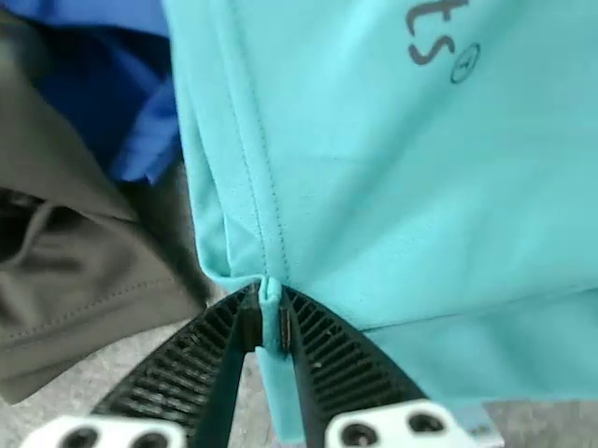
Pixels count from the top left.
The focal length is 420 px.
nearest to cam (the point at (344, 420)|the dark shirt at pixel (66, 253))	point at (344, 420)
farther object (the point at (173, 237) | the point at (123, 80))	point at (173, 237)
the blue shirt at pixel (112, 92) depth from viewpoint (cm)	13.1
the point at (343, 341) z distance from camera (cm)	9.9
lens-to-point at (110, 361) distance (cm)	16.8
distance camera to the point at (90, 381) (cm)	17.2
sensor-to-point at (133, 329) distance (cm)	15.5
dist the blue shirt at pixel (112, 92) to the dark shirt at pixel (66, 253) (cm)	5.4
